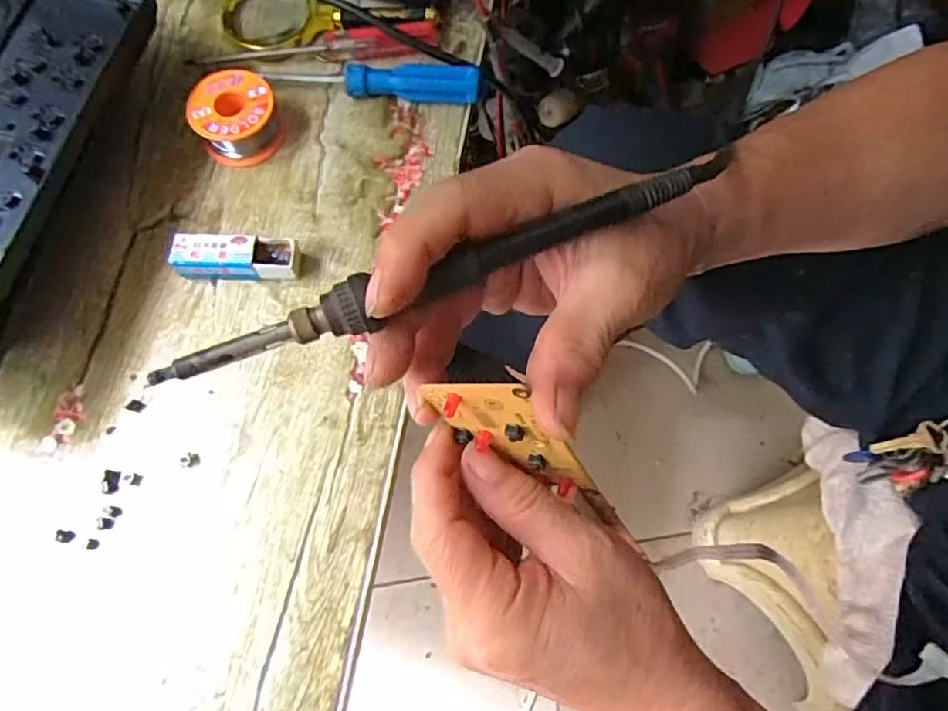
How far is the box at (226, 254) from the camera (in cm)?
37.0
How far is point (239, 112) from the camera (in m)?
0.39
